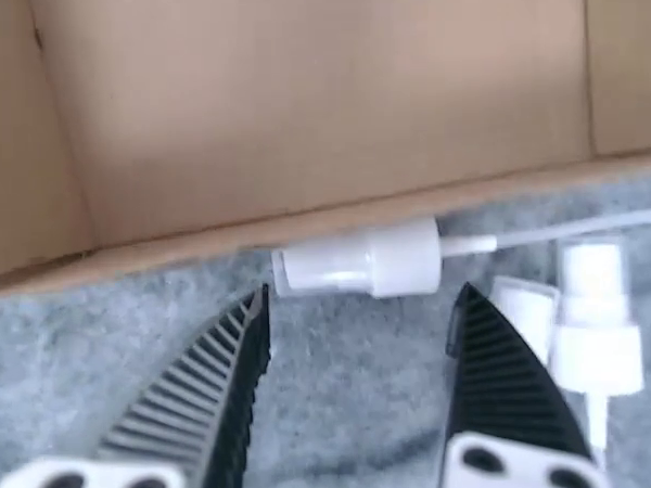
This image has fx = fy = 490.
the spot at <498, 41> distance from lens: 16.2 centimeters.
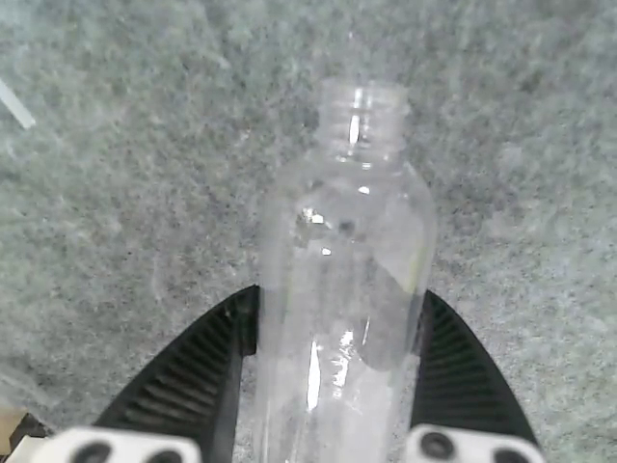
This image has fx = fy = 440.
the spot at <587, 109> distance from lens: 13.8 centimeters.
